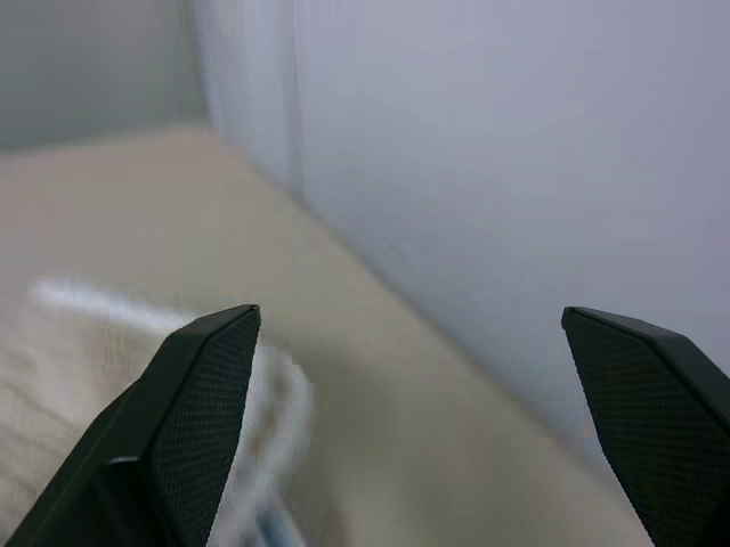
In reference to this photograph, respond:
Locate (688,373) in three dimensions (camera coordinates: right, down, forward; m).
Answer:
(0.050, 0.015, 0.067)

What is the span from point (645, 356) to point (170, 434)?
7.5 cm

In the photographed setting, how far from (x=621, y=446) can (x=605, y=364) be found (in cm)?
1.5

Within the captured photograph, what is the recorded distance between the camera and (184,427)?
6.5 cm

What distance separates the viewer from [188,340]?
0.245ft

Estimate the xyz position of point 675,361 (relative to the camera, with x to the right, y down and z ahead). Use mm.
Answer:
(50, 14, 69)

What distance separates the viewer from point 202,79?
0.824 metres

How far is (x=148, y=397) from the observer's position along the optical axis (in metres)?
0.063

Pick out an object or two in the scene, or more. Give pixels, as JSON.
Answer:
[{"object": "pale wall", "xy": [513, 171]}]

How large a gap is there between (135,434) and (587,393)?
0.279 ft

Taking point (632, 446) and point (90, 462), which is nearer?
point (90, 462)

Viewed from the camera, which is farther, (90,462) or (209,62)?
(209,62)

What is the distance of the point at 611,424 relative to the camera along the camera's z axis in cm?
8.4

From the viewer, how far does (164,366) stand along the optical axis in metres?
0.068

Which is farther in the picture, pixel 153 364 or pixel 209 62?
pixel 209 62

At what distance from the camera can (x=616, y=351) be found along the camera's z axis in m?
0.082

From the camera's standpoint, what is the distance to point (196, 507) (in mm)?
68

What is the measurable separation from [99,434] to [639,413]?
3.31 inches
